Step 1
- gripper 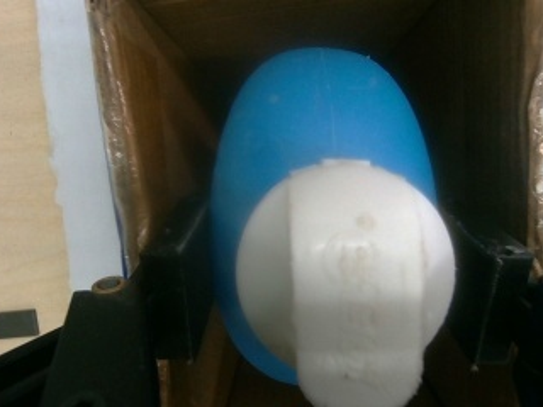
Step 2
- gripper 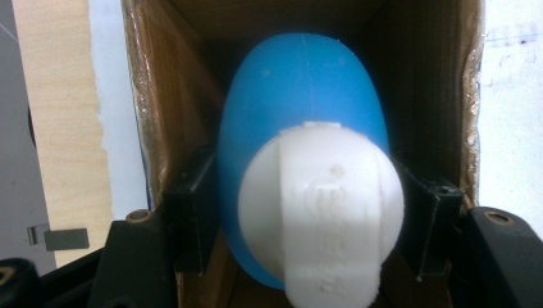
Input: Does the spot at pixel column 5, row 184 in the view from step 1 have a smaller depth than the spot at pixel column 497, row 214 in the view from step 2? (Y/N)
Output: N.
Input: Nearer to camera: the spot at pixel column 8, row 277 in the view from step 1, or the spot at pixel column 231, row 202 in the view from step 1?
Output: spot at pixel column 231, row 202 in the view from step 1
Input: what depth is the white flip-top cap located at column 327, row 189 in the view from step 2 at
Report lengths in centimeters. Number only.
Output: 6
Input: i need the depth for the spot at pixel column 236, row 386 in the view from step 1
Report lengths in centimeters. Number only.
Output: 17
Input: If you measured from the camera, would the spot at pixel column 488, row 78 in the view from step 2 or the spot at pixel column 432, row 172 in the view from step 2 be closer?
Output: spot at pixel column 432, row 172 in the view from step 2
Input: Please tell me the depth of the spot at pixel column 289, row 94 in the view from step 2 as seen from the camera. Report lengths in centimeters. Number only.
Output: 8
